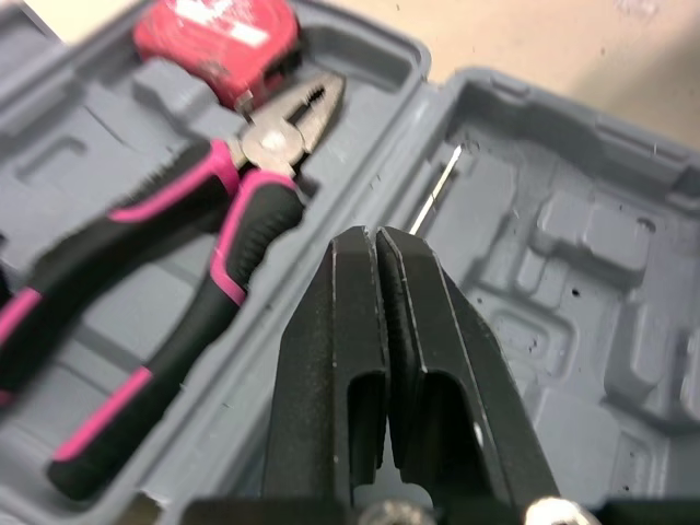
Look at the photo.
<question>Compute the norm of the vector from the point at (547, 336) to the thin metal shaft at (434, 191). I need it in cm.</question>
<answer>6.0 cm.</answer>
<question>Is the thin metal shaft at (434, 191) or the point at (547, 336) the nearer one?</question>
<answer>The point at (547, 336).</answer>
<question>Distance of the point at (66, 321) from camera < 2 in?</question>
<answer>No.</answer>
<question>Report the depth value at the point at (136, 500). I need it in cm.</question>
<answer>9.7 cm.</answer>
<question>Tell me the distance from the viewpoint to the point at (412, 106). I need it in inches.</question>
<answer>6.4 in.</answer>
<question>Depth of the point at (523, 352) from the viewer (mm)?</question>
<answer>126 mm.</answer>
